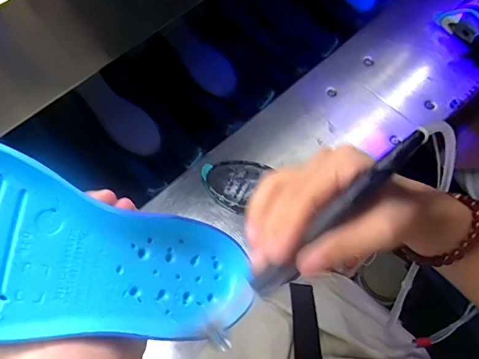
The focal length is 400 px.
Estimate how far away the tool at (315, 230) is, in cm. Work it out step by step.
Edge pixels: (416, 130), (212, 341)
Actual size parallel to the image plane ≈ 16.5 cm
Size in pixels = √((416 - 212)² + (341 - 130)²) = 293 px
Depth = focal length × actual size / size in pixels = 400 × 16.5 / 293 = 22.5 cm
